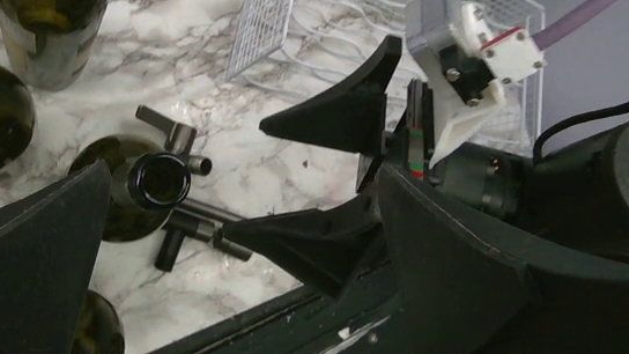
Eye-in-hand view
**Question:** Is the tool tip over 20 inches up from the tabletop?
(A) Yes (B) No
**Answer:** (B)

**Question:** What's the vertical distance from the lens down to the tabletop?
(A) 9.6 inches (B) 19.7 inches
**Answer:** (B)

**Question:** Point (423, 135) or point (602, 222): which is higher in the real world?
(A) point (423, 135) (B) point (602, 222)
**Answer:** (B)

